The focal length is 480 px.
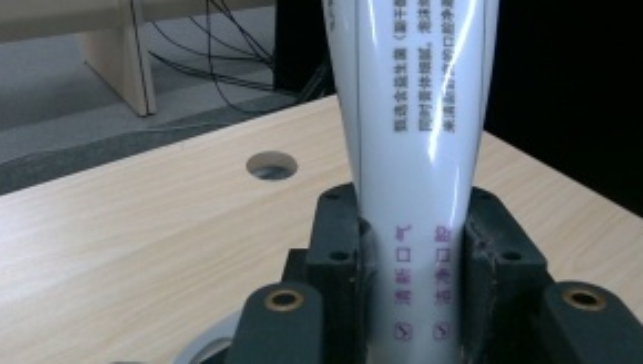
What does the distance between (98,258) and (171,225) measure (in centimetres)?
5.8

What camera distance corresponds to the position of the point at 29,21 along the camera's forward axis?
134.6cm

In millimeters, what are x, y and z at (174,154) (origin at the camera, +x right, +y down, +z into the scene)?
(-140, -27, 476)

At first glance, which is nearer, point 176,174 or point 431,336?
point 431,336

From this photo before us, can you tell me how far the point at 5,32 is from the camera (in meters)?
1.328

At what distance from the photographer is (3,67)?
1900 millimetres

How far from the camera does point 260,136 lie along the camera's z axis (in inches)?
20.27

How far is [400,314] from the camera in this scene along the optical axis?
8.6 cm

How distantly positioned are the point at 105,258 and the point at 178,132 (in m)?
1.346

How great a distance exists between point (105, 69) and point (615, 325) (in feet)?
6.564

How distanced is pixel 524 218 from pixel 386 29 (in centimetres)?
39.7

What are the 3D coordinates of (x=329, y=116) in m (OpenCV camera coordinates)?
(0.010, -0.076, 0.560)

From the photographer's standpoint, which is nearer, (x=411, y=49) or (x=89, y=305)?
(x=411, y=49)

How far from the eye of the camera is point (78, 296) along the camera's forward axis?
337mm

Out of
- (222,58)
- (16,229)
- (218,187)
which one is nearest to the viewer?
(16,229)

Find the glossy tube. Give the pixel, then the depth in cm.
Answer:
[417, 123], 8.6 cm

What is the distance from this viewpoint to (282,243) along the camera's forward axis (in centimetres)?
39.3

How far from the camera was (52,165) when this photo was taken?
4.801 ft
